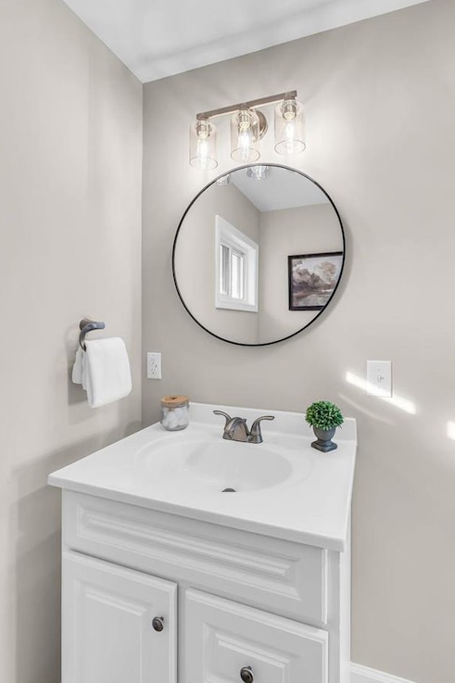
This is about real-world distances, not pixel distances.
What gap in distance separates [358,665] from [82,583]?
1.02 meters

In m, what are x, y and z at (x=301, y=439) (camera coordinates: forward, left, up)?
(1.46, -0.27, -0.35)

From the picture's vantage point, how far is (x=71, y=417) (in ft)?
4.80

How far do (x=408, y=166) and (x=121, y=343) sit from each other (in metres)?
1.21

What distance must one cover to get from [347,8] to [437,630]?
84.0 inches

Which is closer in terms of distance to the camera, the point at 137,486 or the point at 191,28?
the point at 137,486

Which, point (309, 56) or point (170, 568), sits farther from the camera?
point (309, 56)

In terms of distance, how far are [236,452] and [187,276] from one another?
730 mm

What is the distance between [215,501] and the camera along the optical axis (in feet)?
3.32

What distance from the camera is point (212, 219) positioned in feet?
5.23

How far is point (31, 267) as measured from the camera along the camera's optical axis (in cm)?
127

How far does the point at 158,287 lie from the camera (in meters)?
1.75

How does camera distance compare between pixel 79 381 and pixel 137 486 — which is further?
pixel 79 381

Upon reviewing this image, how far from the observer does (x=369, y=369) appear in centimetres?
139

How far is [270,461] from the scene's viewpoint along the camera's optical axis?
1.36 meters

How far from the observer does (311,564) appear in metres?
0.90

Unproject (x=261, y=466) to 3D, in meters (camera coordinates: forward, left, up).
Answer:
(1.38, -0.12, -0.42)

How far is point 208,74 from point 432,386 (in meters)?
1.52

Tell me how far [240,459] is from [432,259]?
0.95m

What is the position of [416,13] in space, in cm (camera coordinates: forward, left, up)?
(124, -65, 113)

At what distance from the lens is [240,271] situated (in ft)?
5.08

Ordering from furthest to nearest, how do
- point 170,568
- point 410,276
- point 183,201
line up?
point 183,201 → point 410,276 → point 170,568

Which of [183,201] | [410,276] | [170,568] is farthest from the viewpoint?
[183,201]
